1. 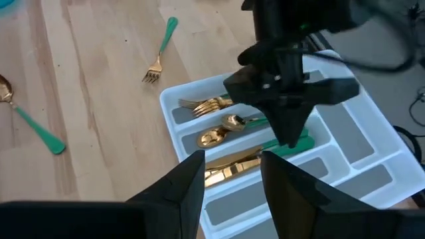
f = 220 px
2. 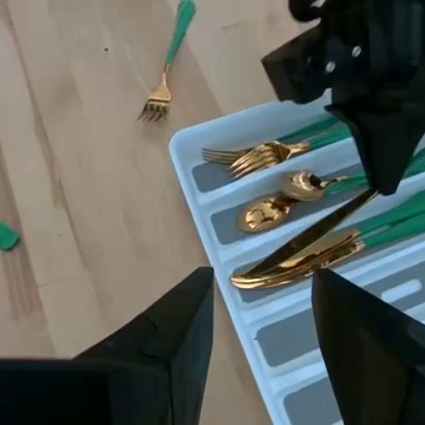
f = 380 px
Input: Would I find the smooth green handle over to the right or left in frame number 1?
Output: Left
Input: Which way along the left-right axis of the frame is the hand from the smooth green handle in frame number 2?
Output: Right
